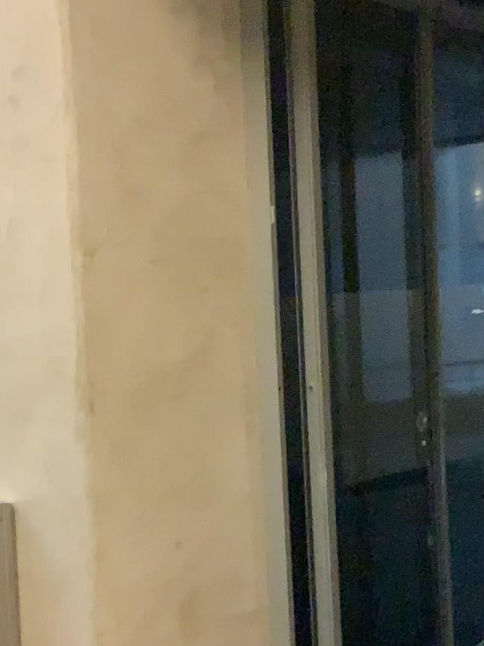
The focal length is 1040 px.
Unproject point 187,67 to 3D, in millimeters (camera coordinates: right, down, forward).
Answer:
(-151, -700, 2888)

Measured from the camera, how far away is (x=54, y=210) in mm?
2625

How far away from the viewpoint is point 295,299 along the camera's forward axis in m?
3.08

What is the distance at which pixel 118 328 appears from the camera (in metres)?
2.74

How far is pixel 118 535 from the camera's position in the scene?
8.96 feet

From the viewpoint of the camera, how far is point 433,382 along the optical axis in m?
3.59

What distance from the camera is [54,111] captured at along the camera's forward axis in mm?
2621

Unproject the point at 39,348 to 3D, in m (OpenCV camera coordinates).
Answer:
(-0.52, 0.07, 2.69)

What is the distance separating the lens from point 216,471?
9.69 feet

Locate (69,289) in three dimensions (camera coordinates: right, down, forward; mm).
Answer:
(-434, -85, 2611)

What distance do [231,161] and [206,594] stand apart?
123 centimetres

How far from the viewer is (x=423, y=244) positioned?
3.50m

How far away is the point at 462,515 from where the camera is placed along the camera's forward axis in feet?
12.6
